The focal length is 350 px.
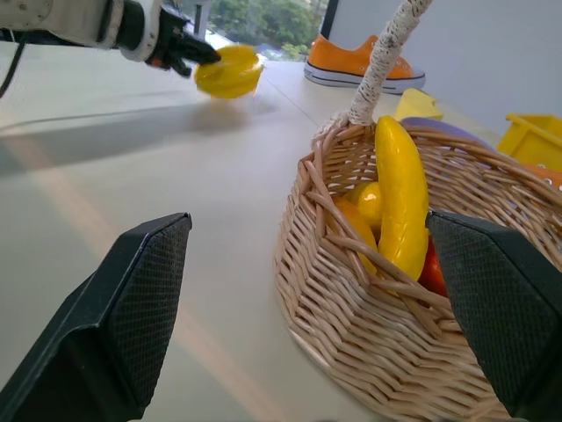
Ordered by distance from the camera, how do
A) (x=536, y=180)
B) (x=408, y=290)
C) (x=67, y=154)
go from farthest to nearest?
(x=67, y=154) → (x=536, y=180) → (x=408, y=290)

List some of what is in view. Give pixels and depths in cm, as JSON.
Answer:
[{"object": "starfruit", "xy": [228, 72], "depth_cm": 44.0}]

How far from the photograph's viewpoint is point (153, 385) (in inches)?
2.81

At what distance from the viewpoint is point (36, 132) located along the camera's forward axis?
352mm

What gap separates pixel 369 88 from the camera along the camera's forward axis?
9.28 inches

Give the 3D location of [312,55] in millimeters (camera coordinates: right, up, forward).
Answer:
(70, 303, 674)

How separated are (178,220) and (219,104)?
455 mm

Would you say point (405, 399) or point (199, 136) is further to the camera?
point (199, 136)

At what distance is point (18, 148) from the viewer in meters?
0.325

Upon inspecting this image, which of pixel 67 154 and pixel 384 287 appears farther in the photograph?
pixel 67 154

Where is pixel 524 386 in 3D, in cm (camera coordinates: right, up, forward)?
(4.6, -3.2, 6.3)

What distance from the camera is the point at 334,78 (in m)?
0.675

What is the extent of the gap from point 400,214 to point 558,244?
112 millimetres

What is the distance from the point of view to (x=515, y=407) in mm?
66

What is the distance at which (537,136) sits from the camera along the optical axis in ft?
1.486

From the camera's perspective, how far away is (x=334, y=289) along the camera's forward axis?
0.177 metres

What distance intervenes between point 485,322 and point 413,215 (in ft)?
0.557

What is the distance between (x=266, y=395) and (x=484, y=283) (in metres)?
0.159
